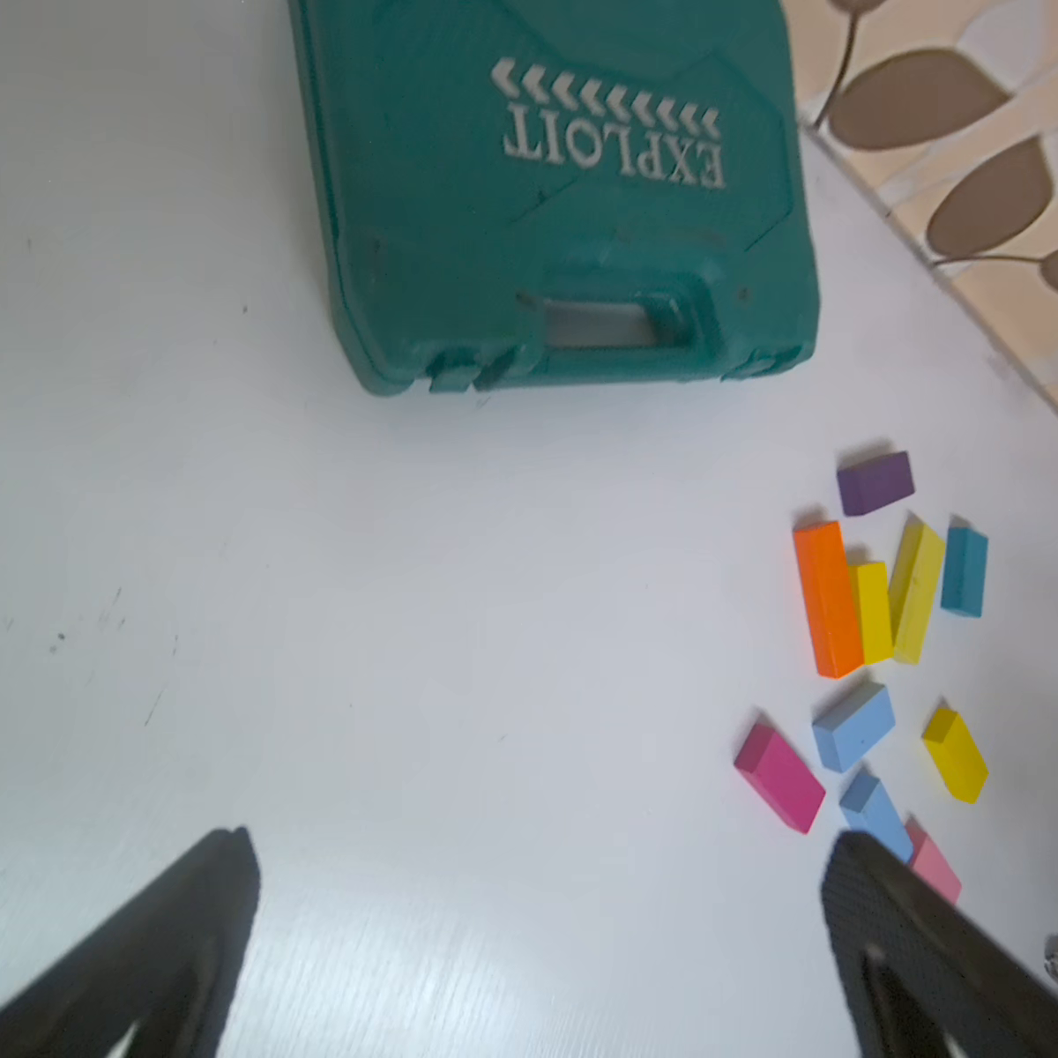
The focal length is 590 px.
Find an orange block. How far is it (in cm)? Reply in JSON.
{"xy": [828, 592], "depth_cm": 36.4}
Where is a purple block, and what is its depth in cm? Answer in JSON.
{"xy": [875, 482], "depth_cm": 39.2}
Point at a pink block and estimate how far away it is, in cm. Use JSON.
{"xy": [769, 762], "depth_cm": 33.5}
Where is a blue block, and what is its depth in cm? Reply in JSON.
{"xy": [857, 721], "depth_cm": 37.2}
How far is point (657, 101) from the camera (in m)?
0.264
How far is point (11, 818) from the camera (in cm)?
19.2
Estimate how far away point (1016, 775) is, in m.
0.486
